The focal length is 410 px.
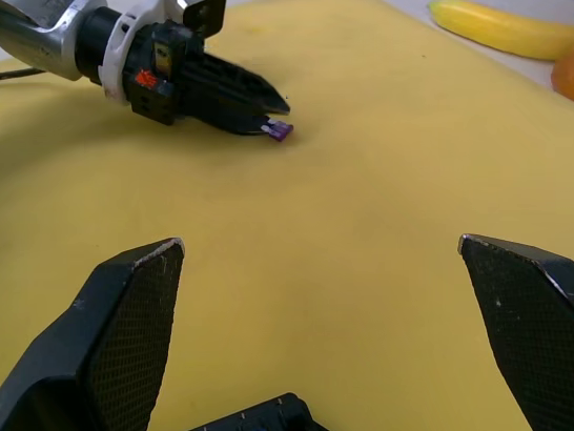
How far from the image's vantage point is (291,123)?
0.302 meters

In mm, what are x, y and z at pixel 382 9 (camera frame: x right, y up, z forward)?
(111, 239, 481)

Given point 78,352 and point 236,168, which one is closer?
point 78,352

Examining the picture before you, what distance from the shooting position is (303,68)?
364mm

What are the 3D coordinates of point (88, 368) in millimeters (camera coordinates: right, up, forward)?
(-28, -21, 58)

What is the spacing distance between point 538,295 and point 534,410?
2.1cm

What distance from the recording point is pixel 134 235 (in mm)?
220

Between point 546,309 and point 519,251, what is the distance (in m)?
0.014

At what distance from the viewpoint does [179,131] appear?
0.288m

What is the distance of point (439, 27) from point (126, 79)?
424 millimetres

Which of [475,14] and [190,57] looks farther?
[475,14]

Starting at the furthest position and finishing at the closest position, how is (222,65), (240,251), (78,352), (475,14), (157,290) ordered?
(475,14) → (222,65) → (240,251) → (157,290) → (78,352)

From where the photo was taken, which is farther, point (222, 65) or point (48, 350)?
point (222, 65)

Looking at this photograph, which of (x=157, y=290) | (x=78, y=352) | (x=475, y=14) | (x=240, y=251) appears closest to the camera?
(x=78, y=352)

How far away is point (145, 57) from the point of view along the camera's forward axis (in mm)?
259

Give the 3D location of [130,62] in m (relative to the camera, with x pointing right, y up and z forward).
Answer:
(-0.098, 0.096, 0.259)

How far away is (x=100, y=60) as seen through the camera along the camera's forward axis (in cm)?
26.4

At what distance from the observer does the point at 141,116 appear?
29.9 centimetres

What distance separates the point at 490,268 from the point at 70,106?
305mm

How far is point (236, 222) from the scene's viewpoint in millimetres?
232

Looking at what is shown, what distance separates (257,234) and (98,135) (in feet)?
0.454

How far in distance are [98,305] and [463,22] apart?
55.8cm

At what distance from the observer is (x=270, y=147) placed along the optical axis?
28.1cm
